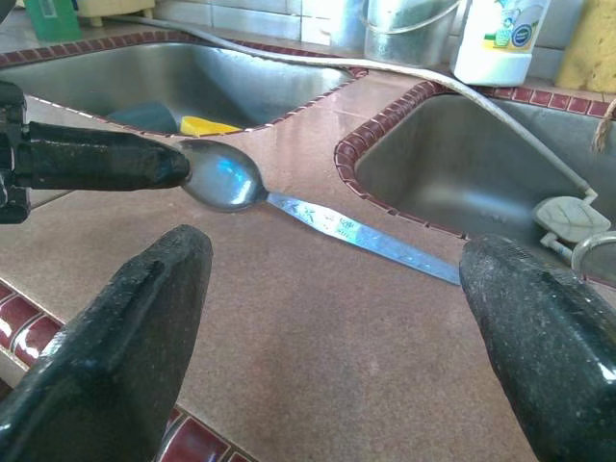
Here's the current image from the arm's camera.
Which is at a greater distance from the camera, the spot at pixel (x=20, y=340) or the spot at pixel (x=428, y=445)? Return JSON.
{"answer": "spot at pixel (x=20, y=340)"}
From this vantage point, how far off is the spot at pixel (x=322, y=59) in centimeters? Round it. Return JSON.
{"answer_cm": 53}
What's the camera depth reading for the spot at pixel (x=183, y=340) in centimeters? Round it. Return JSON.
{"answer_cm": 8}
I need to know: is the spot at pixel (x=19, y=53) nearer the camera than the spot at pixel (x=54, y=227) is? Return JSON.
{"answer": false}
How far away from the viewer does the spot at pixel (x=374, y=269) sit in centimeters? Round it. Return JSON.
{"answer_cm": 18}
